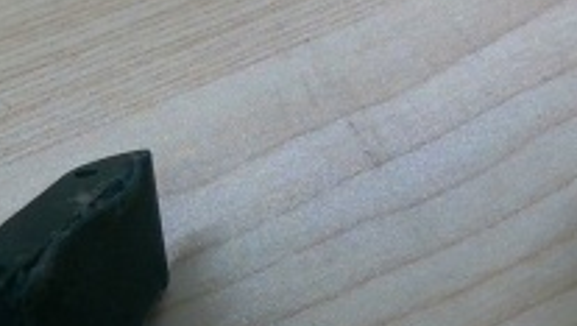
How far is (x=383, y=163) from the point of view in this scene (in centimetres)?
10.8

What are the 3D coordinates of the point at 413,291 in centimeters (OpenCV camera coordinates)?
(2.1, 2.1, 9.6)

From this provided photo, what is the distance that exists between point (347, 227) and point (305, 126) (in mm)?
21

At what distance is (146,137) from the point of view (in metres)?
0.115

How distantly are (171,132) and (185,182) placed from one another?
0.43 inches

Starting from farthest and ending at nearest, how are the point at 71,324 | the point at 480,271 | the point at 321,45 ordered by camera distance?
the point at 321,45
the point at 480,271
the point at 71,324

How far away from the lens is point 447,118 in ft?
0.364

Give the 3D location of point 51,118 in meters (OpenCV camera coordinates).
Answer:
(-0.043, -0.008, 0.120)

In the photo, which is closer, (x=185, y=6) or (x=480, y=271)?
(x=480, y=271)

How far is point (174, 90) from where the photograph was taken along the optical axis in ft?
0.394

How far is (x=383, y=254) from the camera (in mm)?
100

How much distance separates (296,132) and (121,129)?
0.032m

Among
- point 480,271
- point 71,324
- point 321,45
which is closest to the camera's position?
point 71,324

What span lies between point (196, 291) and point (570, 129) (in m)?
0.073

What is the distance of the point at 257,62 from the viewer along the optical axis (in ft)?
0.397

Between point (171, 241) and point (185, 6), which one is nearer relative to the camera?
point (171, 241)

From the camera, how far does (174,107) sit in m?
0.118

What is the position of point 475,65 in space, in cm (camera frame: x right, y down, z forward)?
(3.7, -1.9, 11.6)

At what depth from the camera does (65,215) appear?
7.2cm

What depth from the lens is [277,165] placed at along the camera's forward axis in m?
0.110

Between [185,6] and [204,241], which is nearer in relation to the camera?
[204,241]

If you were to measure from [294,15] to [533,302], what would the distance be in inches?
2.86

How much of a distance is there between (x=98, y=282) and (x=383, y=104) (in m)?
0.062
